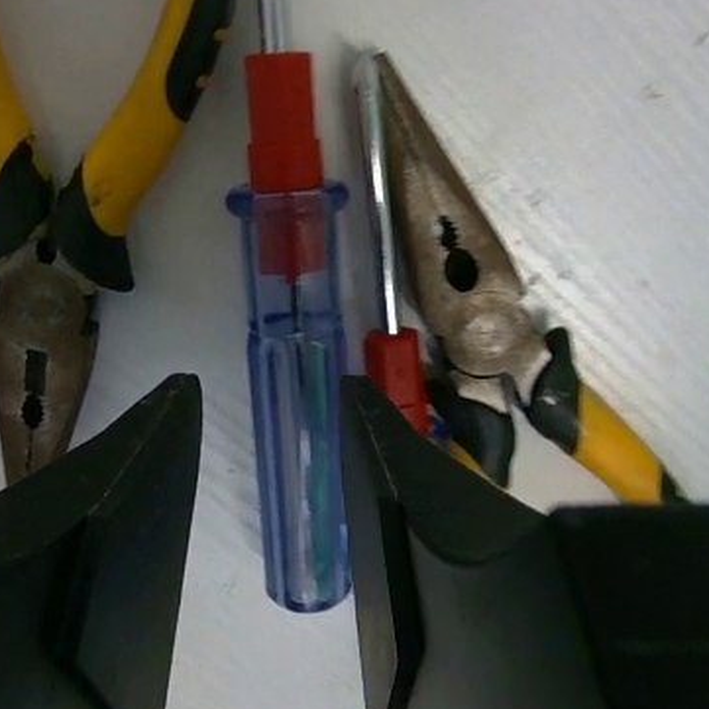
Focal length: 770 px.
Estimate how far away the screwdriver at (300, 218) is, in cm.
15.2
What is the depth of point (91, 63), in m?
0.150
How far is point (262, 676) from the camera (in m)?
0.195
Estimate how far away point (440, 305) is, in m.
0.158
